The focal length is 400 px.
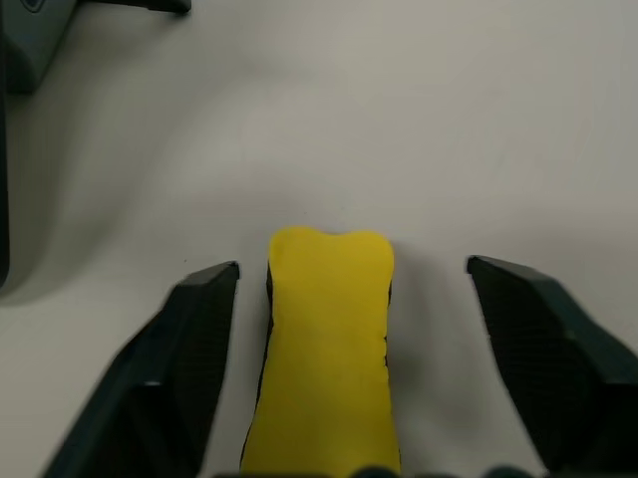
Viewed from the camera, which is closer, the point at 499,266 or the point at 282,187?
the point at 499,266

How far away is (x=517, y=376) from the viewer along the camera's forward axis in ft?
0.261

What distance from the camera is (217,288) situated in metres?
0.086

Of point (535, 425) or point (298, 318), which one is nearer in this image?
point (535, 425)

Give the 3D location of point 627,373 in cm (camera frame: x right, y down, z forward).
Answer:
(4.9, 2.1, 6.0)

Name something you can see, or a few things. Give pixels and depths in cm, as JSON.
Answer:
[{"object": "yellow eraser", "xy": [329, 349], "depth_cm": 10.0}]

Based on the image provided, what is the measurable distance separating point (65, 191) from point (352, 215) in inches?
3.78

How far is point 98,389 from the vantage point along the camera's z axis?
60 millimetres

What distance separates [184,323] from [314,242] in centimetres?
5.3

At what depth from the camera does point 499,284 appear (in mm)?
89

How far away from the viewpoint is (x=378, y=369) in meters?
0.100

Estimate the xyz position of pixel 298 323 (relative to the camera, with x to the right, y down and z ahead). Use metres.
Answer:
(-0.004, 0.022, 0.101)

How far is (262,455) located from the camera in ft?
0.278

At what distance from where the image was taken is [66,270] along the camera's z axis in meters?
0.119

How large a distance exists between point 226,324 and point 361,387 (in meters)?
0.036

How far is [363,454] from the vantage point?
0.084 meters

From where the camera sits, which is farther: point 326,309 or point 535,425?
point 326,309

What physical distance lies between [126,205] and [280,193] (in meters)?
0.051
